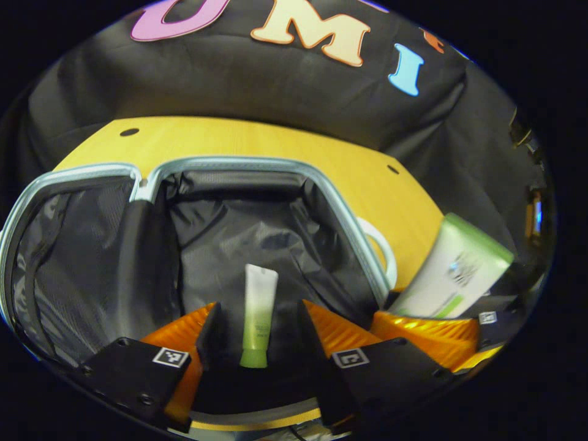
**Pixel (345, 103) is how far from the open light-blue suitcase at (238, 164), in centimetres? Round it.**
The 3D distance between the open light-blue suitcase at (238, 164) and pixel (345, 103) comes to 52 cm.

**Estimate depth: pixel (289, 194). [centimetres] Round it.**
The photo places pixel (289, 194) at a depth of 28 cm.

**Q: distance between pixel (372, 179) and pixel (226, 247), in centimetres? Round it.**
From pixel (372, 179) to pixel (226, 247) it is 45 cm.

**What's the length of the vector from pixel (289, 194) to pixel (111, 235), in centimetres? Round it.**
The distance from pixel (289, 194) to pixel (111, 235) is 24 cm.

